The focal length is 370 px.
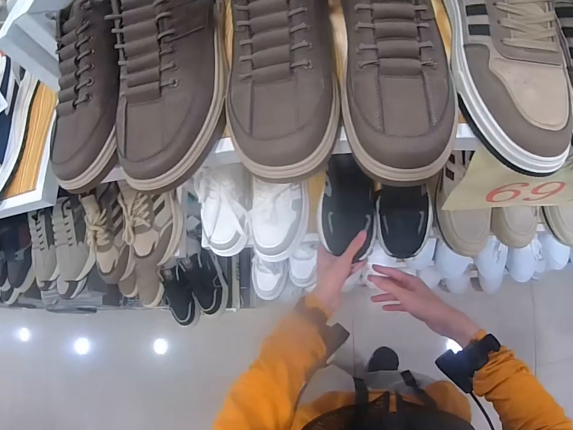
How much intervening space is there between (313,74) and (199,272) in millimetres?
873

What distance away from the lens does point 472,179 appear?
0.355m

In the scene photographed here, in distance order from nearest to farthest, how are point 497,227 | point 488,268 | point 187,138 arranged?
point 187,138 → point 497,227 → point 488,268

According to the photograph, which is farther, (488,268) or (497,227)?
(488,268)

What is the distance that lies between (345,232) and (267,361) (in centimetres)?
25.5

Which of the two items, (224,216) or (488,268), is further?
(488,268)

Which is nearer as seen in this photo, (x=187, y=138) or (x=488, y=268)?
(x=187, y=138)

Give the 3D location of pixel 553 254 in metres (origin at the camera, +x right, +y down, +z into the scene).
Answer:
(0.773, 0.094, 0.847)

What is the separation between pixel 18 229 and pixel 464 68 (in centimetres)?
99.7

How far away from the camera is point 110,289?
111.5 centimetres

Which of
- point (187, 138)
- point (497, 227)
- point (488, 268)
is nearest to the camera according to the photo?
point (187, 138)

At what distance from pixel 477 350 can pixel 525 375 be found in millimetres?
76

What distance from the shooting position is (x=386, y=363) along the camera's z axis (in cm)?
127.3

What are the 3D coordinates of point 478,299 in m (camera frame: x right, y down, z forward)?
(0.745, 0.315, 1.252)

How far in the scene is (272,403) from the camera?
407mm

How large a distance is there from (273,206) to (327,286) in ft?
0.576

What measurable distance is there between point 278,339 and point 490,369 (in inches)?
11.25

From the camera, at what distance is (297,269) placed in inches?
40.36

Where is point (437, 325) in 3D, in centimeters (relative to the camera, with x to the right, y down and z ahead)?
(21.0, 15.0, 45.9)

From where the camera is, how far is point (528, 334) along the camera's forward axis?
1.176 metres

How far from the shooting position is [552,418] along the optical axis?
28.8 centimetres

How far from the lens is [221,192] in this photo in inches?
25.77

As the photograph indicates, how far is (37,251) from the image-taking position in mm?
758
